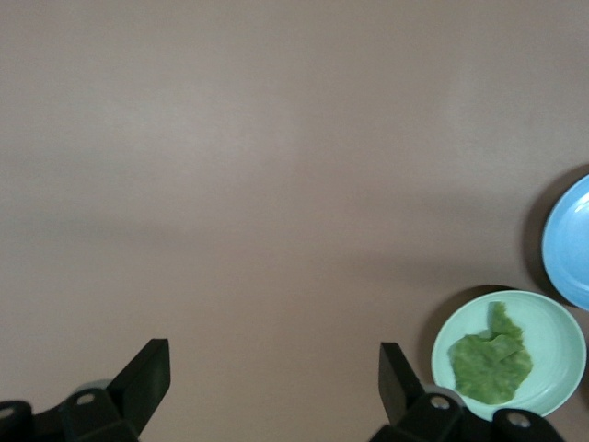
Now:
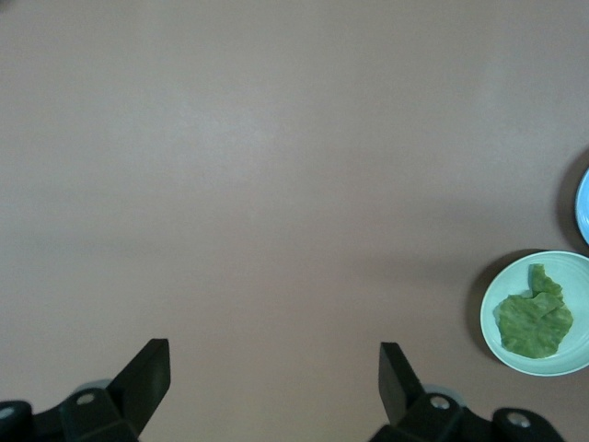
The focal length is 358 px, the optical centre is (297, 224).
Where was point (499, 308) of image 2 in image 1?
[454, 348]
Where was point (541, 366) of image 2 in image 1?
hidden
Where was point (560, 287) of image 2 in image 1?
[520, 330]
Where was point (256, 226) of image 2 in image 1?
[187, 243]
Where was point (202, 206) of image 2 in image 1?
[126, 218]
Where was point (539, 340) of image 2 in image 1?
[496, 384]
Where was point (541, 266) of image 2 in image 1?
[502, 305]
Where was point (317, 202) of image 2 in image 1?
[256, 220]
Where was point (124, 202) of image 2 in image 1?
[38, 207]
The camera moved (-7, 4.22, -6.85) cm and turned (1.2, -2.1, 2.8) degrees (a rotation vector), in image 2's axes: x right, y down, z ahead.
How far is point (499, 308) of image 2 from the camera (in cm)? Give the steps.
Same point in image 1: (454, 348)
Lens distortion: small
Without the rotation = (454, 348) rotated by (-1.2, 2.1, -2.8) degrees = (477, 350)
Parallax in y = 350 − 308 = 42 px
Pixels from centre = 350 − 224 = 126 px
Depth = (focal length × move down − pixels from centre × move ahead) ÷ parallax = (358 × 4.22 − 126 × (-6.85)) ÷ 42 = (1510.76 − (-863.1)) ÷ 42 = 2373.86 ÷ 42 = 56.5 cm
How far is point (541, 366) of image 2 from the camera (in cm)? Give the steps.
Same point in image 1: hidden, so can't triangulate
Depth ≈ 55.8 cm
